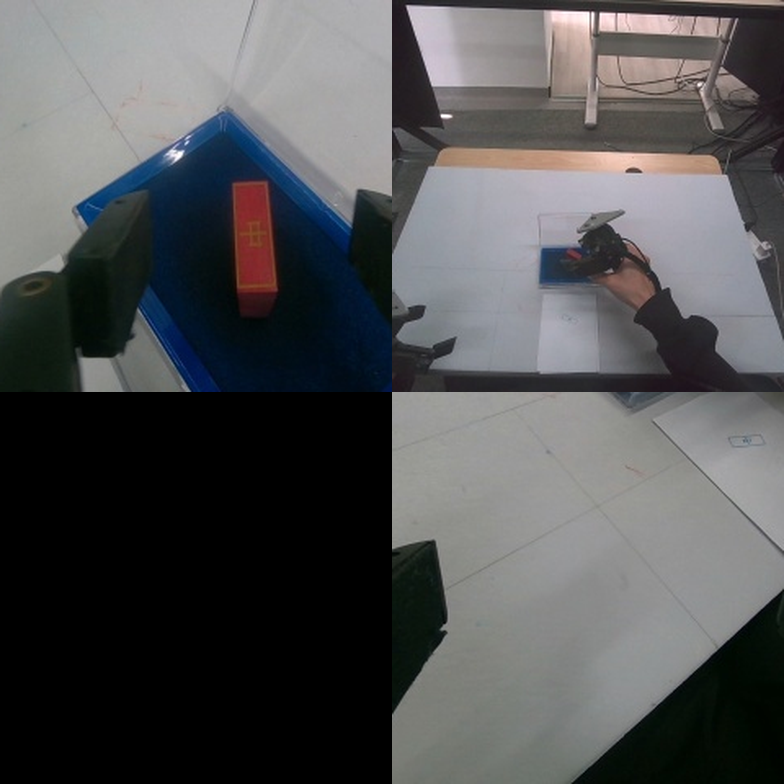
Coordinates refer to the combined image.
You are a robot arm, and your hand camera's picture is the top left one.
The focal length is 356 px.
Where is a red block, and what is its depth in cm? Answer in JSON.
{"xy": [254, 245], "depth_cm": 9.1}
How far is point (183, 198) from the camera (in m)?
0.150
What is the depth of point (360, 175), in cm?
16.7
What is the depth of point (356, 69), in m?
0.197
